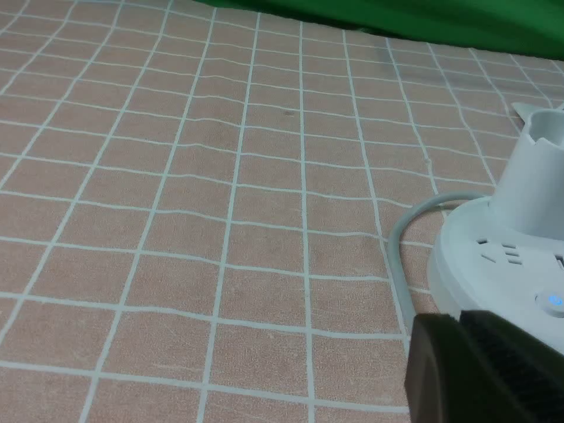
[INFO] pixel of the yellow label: not found
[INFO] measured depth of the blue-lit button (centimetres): 27
